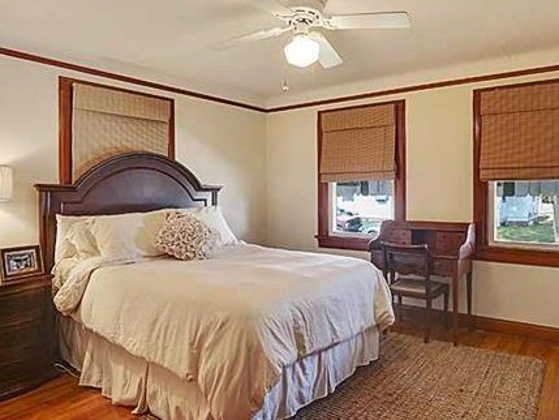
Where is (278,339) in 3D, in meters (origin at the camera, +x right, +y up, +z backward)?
(0.00, -0.64, -2.19)

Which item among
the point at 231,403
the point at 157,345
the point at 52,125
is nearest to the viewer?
the point at 231,403

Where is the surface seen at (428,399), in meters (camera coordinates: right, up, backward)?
(0.93, -1.18, -2.66)

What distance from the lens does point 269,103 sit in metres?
5.44

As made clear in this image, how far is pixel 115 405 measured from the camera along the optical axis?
2.81 m

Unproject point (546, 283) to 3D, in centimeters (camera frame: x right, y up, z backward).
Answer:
(229, -63, -354)

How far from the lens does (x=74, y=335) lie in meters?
3.34

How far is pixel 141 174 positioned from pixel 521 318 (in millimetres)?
3649

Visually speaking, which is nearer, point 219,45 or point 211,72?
point 219,45

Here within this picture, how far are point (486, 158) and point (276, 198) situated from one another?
258 centimetres

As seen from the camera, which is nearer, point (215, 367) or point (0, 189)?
point (215, 367)

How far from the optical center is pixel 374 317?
3062mm

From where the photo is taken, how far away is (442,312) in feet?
13.5

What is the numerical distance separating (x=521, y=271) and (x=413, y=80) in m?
2.07

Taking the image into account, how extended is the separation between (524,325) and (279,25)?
10.6 feet

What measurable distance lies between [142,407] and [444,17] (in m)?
3.09

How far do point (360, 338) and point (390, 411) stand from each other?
1.85ft

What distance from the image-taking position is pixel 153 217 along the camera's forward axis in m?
3.72

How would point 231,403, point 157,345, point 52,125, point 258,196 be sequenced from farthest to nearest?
point 258,196
point 52,125
point 157,345
point 231,403

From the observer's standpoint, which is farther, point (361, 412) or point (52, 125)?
point (52, 125)

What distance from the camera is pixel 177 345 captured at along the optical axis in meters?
2.35

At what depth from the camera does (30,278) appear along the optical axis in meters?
3.15

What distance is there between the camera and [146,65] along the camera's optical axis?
4.12 meters
